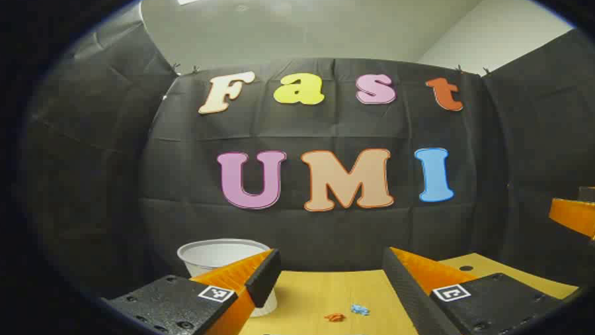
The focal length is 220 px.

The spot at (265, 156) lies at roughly 0.646 m from the camera.
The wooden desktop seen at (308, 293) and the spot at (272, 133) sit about 0.536 m from each other.
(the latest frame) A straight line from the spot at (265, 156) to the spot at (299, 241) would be 0.310 m long.
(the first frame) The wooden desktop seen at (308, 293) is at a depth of 0.450 m.
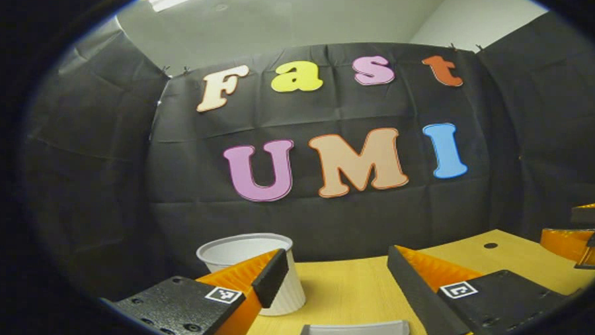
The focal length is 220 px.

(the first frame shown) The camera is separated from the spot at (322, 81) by 0.661 m.
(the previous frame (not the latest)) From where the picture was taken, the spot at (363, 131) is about 0.619 m away.
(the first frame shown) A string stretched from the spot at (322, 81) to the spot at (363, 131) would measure 0.243 m.
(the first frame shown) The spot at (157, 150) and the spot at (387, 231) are 0.899 m apart.
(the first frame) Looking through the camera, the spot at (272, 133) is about 0.659 m away.
